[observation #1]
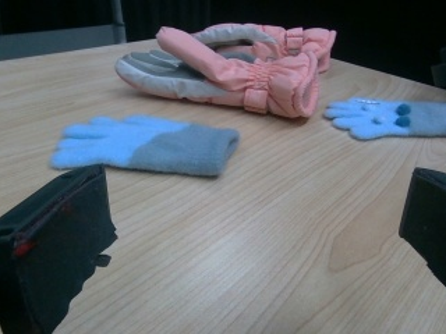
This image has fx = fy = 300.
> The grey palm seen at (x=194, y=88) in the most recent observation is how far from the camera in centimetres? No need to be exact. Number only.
30
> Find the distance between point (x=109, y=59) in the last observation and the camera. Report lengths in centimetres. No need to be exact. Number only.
44
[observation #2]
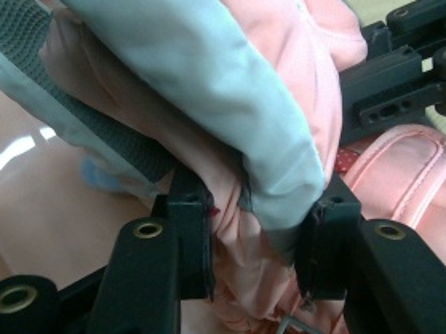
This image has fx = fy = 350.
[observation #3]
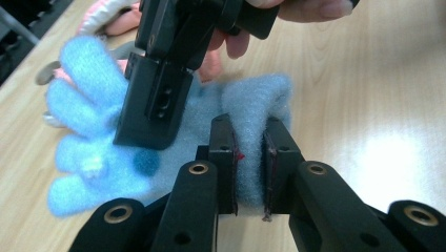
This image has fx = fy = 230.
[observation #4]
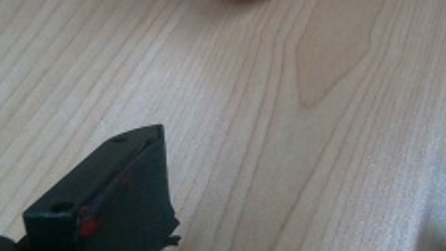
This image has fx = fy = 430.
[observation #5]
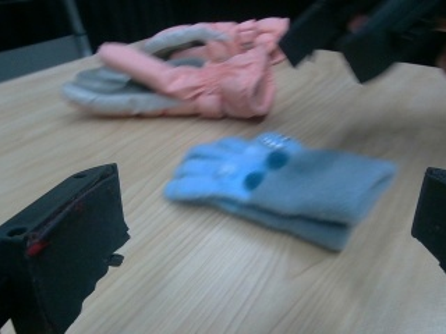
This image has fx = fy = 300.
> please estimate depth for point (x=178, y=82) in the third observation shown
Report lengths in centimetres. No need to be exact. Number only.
9
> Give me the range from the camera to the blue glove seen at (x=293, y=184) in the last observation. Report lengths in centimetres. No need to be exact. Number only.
17
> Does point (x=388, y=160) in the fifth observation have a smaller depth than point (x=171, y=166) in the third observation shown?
no
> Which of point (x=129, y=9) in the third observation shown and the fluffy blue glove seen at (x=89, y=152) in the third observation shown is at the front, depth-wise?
fluffy blue glove seen at (x=89, y=152) in the third observation shown
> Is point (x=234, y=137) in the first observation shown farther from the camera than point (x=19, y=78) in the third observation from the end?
no
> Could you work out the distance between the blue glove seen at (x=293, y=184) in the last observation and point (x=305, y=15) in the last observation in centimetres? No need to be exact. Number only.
11
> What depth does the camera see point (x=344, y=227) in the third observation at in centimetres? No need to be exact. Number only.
5
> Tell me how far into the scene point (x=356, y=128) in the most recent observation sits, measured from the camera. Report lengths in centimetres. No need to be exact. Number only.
27
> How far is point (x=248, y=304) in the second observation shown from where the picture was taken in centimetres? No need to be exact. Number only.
9
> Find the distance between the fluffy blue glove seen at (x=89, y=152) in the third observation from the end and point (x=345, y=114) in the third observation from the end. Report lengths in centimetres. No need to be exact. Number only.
20
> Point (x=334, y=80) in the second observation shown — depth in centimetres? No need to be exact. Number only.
9
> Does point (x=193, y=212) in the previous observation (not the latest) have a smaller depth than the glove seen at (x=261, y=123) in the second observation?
no
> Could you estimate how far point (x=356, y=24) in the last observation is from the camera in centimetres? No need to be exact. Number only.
19
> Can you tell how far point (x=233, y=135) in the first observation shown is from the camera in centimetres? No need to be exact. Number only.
24
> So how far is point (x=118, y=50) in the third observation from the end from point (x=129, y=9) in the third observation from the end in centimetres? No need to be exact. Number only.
8
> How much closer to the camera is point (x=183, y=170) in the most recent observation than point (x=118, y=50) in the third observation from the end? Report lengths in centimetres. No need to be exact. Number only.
7
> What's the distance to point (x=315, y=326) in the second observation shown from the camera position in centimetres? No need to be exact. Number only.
9
